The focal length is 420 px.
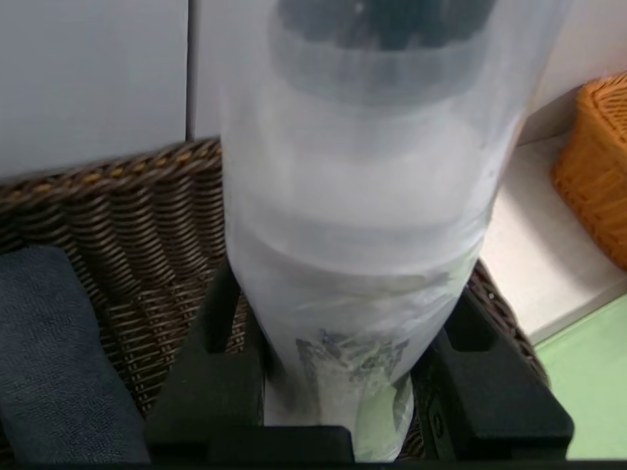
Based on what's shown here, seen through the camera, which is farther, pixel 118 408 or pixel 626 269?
pixel 626 269

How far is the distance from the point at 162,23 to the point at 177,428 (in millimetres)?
131

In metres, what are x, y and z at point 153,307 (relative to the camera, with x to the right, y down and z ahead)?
(-0.100, 0.046, 0.258)

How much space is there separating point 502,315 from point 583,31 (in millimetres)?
217

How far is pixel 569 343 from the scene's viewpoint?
339 mm

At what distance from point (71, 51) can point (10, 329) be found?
11.6 centimetres

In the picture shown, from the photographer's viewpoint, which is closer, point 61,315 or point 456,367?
point 456,367

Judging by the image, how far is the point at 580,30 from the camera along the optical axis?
0.29m

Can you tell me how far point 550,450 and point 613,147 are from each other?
13.24 inches

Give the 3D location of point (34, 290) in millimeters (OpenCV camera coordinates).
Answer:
(-123, 24, 179)

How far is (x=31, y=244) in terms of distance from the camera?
0.609 feet

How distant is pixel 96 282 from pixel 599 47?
0.39m

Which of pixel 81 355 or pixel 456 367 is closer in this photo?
pixel 456 367

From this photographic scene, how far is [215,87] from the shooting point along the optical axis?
182 millimetres

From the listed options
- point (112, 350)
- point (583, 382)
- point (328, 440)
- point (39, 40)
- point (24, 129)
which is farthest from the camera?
point (583, 382)

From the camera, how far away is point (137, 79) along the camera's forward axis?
0.16 m

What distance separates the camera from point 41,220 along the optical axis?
179mm

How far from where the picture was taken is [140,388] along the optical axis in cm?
23.7

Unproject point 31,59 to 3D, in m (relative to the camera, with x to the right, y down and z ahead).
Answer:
(-0.093, -0.058, 0.133)

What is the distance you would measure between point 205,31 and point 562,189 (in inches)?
15.28

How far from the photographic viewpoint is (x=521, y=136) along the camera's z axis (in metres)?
0.42

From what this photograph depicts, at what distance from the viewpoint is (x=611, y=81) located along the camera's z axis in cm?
38.1

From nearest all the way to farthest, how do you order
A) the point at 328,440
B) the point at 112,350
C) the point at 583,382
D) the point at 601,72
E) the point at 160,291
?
1. the point at 328,440
2. the point at 112,350
3. the point at 160,291
4. the point at 583,382
5. the point at 601,72
